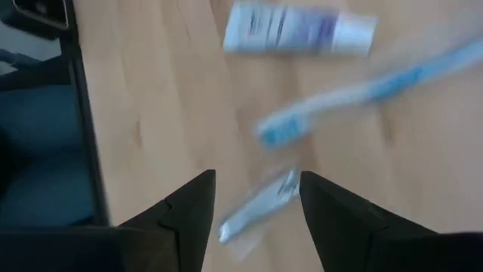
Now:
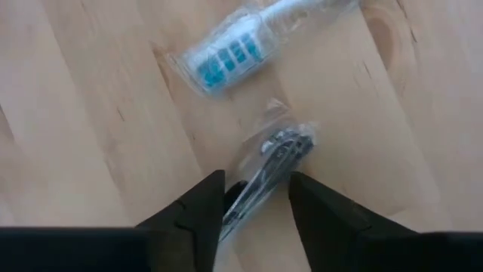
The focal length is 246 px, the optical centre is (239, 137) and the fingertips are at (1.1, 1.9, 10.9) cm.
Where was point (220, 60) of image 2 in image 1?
[277, 133]
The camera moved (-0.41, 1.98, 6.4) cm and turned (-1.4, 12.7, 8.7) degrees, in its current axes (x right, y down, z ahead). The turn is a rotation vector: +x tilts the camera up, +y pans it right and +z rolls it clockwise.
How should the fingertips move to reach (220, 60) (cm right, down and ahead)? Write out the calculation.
In image 1: (277, 133)
Lens distortion: small
Corrected for the turn = (277, 133) rotated by (1.4, -12.7, -8.7) degrees = (221, 126)
Disparity in y = 126 - 60 = 66 px
Pixels from centre = 126 - 137 = -11 px
Depth = (focal length * move down - pixels from centre * move ahead) / disparity = (246 * 1.98 - (-11) * 6.4) / 66 = (487.08 - (-70.4)) / 66 = 557.48 / 66 = 8.4 cm
Right of the camera = (x - centre x) * depth / focal length = (220 - 239) * 8.4 / 246 = -0.6 cm
Down from the camera = (y - centre y) * depth / focal length = (60 - 137) * 8.4 / 246 = -2.6 cm
From the fingertips = (right, down, depth) - fingertips = (-0.6, -2.6, 8.4) - (1.1, 1.9, 10.9) = (-1.7, -4.5, -2.5) cm
If I closed now, would that point be between the fingertips? no
